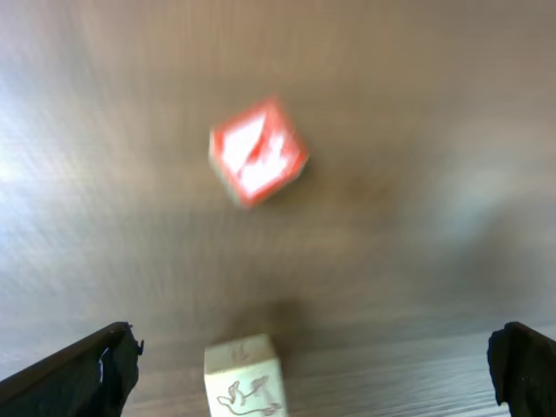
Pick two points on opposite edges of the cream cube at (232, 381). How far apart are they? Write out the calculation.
Real size ≈ 3.1 cm
Edges: (205, 386), (281, 373)
Size in the image = sqrt((281 - 205)^2 + (386 - 373)^2) = 77 px
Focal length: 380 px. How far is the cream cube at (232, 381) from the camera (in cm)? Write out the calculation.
Depth = focal length * real size / size in the image = 380 * 3.1 / 77 = 15.3 cm
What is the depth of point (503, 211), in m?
0.226
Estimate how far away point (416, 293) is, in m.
0.211
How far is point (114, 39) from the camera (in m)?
0.168
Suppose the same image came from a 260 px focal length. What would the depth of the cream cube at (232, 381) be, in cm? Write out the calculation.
Depth = focal length * real size / size in the image = 260 * 3.1 / 77 = 10.5 cm
